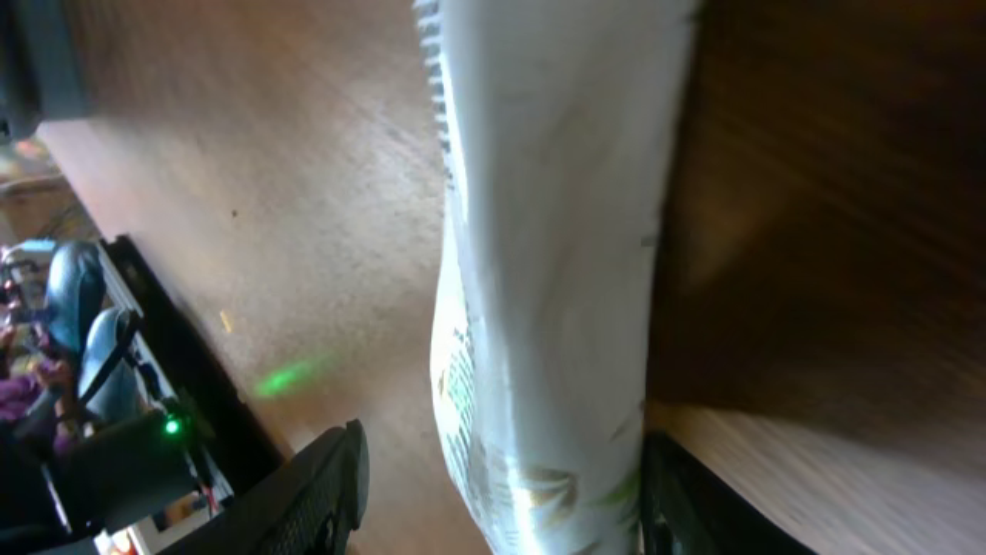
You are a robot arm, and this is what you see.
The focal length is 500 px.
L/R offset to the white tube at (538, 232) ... right by 0.7 cm
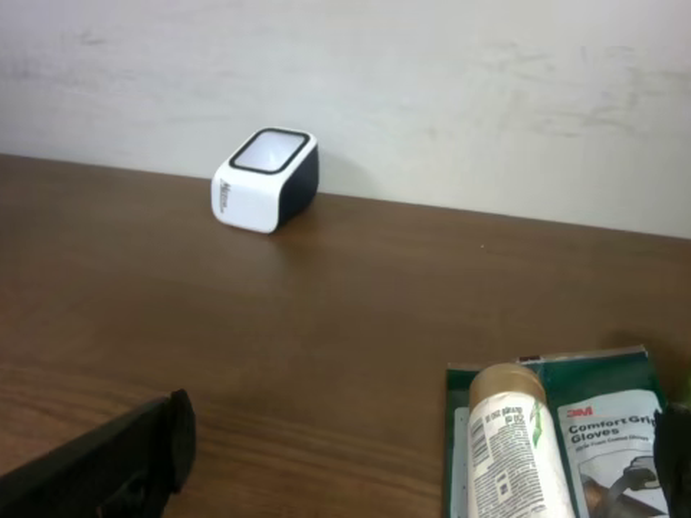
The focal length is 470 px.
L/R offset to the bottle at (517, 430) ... right by 5.3 cm
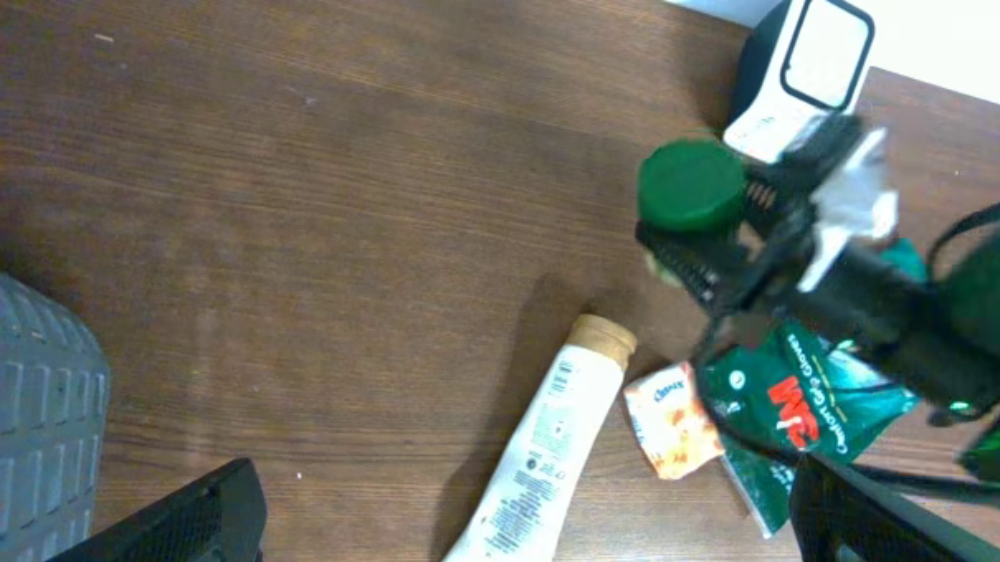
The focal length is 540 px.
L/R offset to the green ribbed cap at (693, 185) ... right by 10.2 cm
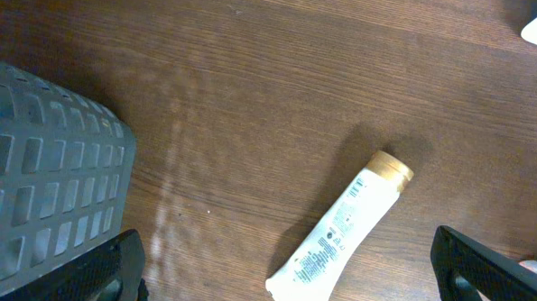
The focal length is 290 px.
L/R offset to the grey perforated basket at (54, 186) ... left by 18.4 cm
